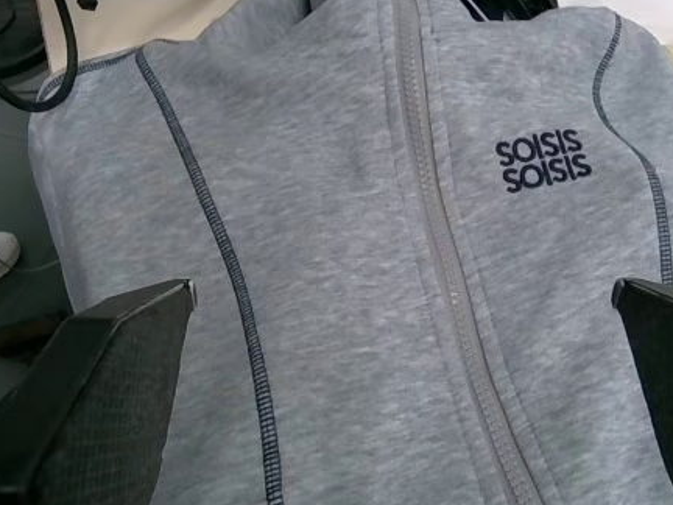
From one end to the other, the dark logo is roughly 0.040 m.
